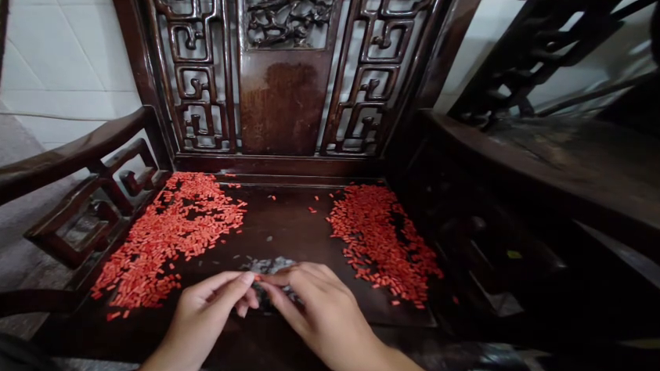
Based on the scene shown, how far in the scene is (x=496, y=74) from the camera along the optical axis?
1.690 feet

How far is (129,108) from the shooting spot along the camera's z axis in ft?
1.662

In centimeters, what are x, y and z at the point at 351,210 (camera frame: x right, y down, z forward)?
(4.1, 7.1, 56.5)

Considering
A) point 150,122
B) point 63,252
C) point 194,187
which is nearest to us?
point 63,252

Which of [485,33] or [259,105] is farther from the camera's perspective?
[485,33]

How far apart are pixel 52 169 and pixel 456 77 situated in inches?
30.67

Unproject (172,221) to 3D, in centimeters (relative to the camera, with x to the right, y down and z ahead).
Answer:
(-31.2, 9.8, 43.0)

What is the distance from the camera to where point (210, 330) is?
218 mm

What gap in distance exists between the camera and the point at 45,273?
0.534 metres

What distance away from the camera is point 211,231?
1.423ft

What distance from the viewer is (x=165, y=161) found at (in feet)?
1.729

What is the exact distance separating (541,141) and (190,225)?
0.660m

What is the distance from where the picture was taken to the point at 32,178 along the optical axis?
0.616 ft

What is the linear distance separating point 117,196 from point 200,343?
33.7 centimetres

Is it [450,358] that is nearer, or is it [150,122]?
[450,358]

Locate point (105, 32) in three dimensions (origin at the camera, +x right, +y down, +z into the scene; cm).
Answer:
(-43.0, -40.3, 37.5)

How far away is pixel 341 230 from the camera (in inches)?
20.04

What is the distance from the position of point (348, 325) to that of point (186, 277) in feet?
0.873

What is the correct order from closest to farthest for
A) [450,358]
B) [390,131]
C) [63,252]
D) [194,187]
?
[63,252] < [450,358] < [194,187] < [390,131]

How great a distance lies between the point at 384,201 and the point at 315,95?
33.8cm

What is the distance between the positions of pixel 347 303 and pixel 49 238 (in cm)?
36.1

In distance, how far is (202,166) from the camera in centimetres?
57.9

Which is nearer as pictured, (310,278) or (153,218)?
(310,278)
